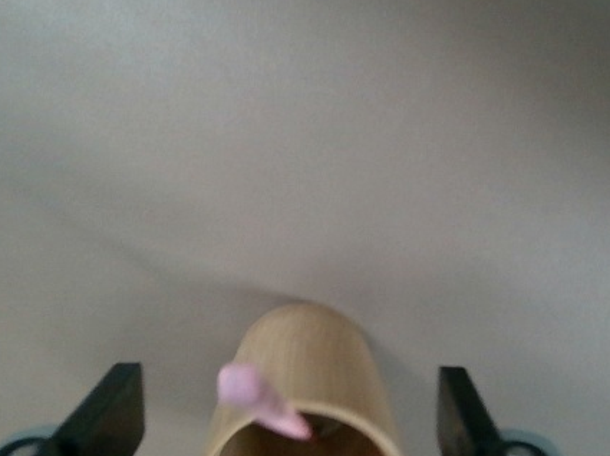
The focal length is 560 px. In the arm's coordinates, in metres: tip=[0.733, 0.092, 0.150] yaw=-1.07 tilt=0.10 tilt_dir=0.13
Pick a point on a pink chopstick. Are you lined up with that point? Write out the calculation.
Pink chopstick: pixel (260, 397)
Going straight down, the gripper lands at: (301, 283)
Offset right in the image ≈ -0.014 m
Offset up in the image ≈ -0.017 m
Image right, in the arm's axes = (cos(yaw), sin(yaw)) = (cos(-1.07), sin(-1.07)) = (0.480, -0.877)
Image up, in the arm's axes = (-sin(yaw), cos(yaw)) = (0.877, 0.480)
Move = offset right · image right + offset up · image up = -0.014 · (0.480, -0.877) + (-0.017) · (0.877, 0.480) = (-0.022, 0.004) m
Target = tip + move = (0.733, 0.092) + (-0.022, 0.004) = (0.711, 0.096) m
Length of the move = √((-0.022)² + 0.004²) = 0.022 m
Lined up (within 0.02 m)? 0.022 ≥ 0.02, so no
